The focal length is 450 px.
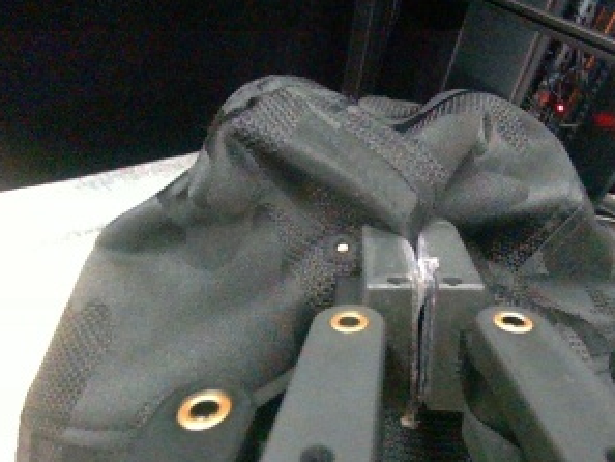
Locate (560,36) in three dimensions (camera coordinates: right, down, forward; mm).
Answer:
(545, -422, 911)

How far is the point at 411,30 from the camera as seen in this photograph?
141.5 cm

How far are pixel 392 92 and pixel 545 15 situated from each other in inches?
26.07

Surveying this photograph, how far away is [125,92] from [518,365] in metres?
1.291

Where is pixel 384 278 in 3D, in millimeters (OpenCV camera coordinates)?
(15, 9, 83)

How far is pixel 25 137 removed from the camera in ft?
3.746

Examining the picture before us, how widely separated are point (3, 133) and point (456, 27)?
1238mm

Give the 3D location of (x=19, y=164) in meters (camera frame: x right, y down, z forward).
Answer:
(-0.696, -0.162, 1.180)

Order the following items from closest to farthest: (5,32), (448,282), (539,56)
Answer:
1. (448,282)
2. (5,32)
3. (539,56)

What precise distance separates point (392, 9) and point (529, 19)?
0.533 metres

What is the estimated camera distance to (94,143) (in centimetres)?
124.8

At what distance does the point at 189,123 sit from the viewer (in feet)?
4.468

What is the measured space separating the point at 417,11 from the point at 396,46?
0.426ft

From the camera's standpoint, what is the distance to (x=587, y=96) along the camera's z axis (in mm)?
1699

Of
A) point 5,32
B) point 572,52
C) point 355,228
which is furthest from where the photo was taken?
point 572,52

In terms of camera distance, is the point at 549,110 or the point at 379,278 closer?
the point at 379,278

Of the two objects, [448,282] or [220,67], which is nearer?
[448,282]

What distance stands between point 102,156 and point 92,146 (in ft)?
0.150

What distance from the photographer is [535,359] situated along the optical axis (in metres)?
0.060

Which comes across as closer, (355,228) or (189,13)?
(355,228)

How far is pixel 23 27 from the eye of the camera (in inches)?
39.09

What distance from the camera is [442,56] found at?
1.406 meters

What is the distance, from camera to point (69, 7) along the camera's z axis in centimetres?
101.0
